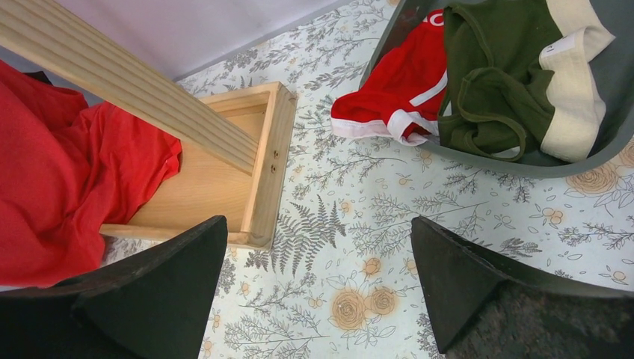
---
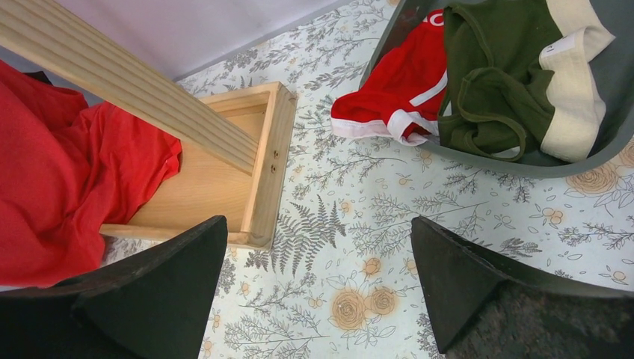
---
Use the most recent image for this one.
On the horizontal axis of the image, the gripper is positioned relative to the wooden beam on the right.
